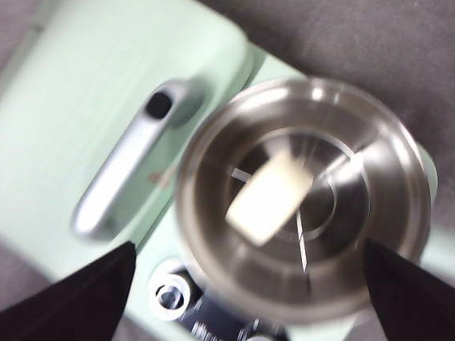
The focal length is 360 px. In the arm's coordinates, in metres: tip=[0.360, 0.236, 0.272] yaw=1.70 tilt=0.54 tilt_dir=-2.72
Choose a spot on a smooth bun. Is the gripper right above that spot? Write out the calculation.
Smooth bun: pixel (269, 196)
Where the gripper would land: (281, 234)
Error right in the image ~ -0.006 m
Error up in the image ~ 0.025 m
Image right, in the arm's axes = (cos(yaw), sin(yaw)) = (cos(1.70), sin(1.70)) = (-0.129, 0.992)
Image up, in the arm's axes = (-sin(yaw), cos(yaw)) = (-0.992, -0.129)
Move = error right * image right + error up * image up = -0.006 * (-0.129, 0.992) + 0.025 * (-0.992, -0.129) = (-0.024, -0.009) m
Target = tip + move = (0.360, 0.236) + (-0.024, -0.009) = (0.336, 0.227) m
Length of the move = sqrt((-0.024)**2 + (-0.009)**2) = 0.026 m
Lined up (within 0.02 m)? 0.026 >= 0.02, so no
